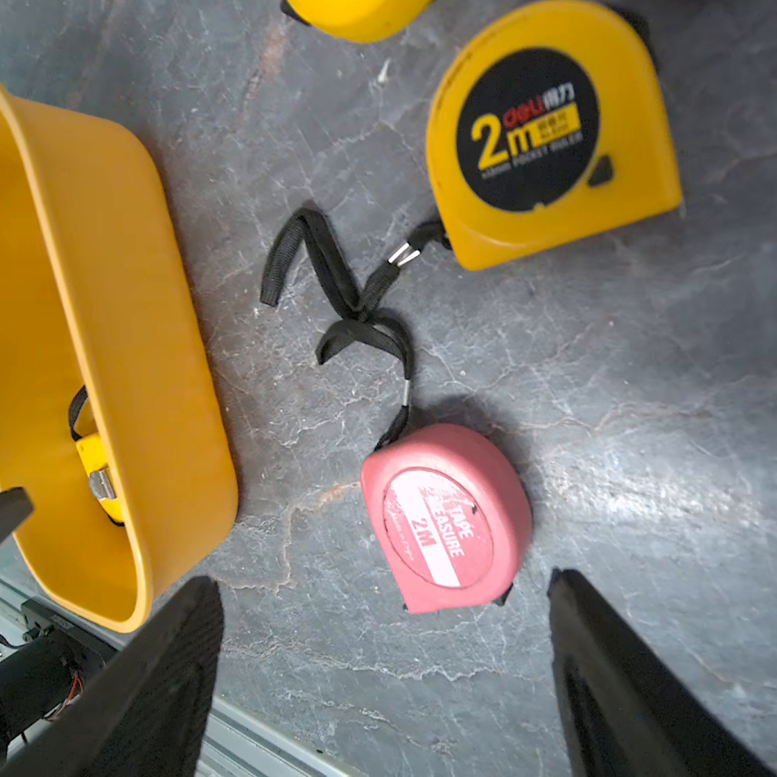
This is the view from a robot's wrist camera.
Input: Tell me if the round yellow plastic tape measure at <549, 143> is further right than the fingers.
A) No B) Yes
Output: B
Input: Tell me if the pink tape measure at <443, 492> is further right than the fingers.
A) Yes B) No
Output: A
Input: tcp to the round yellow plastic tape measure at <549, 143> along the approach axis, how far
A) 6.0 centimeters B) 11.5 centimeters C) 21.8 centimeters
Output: A
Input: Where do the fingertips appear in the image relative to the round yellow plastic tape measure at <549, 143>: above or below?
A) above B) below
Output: B
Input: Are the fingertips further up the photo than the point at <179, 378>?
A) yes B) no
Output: B
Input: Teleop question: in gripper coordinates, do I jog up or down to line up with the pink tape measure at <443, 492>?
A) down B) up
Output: A
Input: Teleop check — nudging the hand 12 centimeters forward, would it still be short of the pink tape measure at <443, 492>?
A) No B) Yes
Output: A
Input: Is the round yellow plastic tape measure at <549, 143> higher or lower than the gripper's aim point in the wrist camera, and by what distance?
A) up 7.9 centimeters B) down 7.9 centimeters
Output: A
